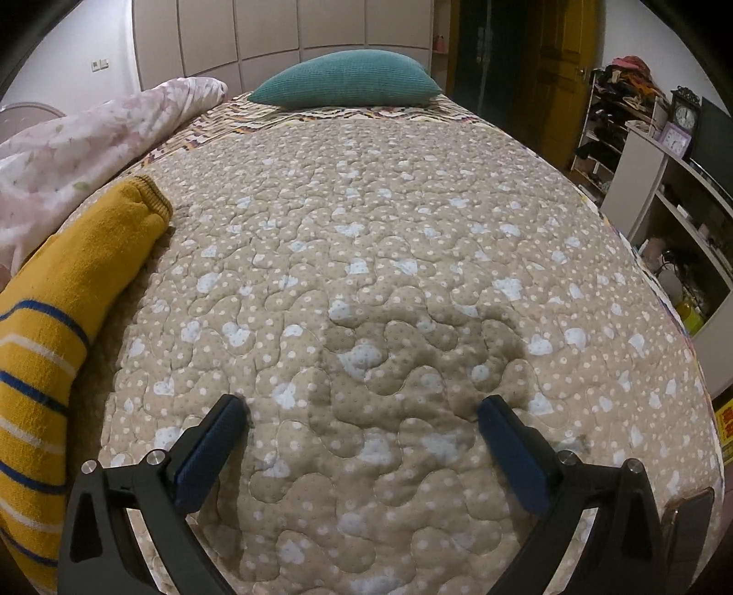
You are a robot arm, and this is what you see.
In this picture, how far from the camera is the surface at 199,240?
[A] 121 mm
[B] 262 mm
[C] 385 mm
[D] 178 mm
[D] 178 mm
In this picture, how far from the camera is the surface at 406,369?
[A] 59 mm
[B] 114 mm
[B] 114 mm
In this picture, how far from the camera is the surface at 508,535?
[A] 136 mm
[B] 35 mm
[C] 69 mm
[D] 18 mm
[C] 69 mm
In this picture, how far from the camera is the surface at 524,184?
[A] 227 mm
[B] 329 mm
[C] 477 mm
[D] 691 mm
[A] 227 mm
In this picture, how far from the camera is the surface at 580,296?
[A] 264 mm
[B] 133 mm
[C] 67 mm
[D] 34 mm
[B] 133 mm
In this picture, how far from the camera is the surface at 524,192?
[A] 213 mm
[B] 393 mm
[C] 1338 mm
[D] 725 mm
[A] 213 mm
